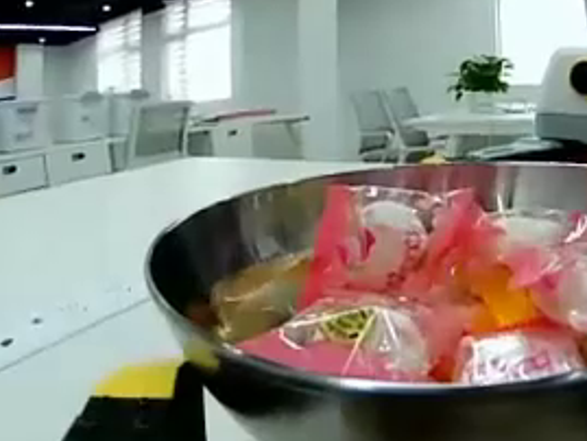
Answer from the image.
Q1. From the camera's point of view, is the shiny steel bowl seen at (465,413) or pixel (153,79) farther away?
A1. pixel (153,79)

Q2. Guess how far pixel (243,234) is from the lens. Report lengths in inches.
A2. 7.3

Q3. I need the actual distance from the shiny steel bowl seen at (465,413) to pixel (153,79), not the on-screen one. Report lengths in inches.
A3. 272.8

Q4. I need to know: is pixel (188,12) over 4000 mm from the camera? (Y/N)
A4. Y

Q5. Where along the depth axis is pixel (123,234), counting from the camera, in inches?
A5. 19.7

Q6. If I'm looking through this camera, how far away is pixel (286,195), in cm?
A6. 20.2

